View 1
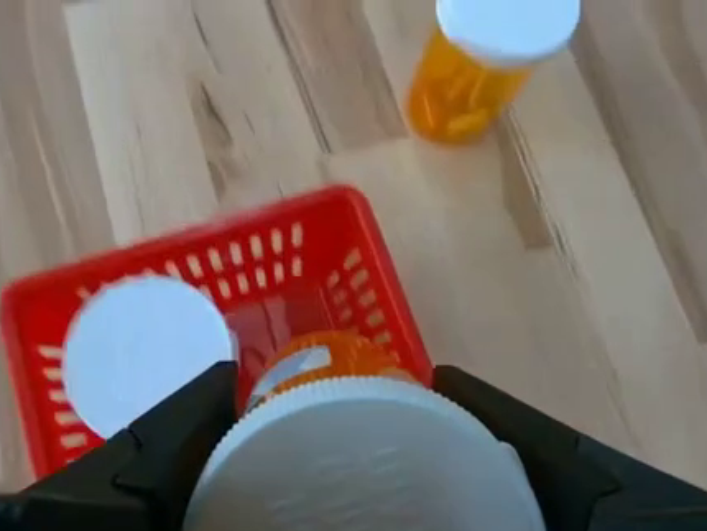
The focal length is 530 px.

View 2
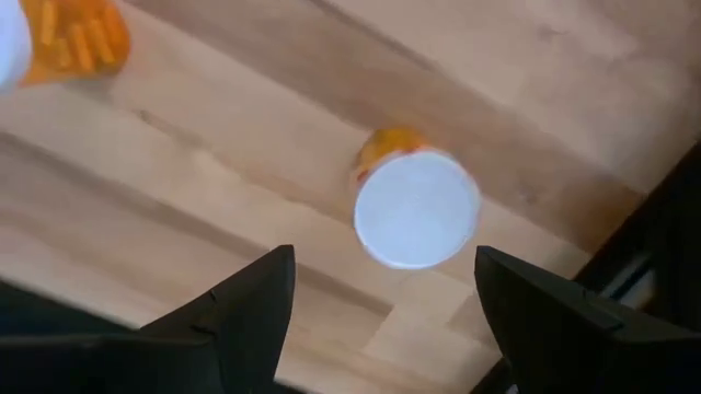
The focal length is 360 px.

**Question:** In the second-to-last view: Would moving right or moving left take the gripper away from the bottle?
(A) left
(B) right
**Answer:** A

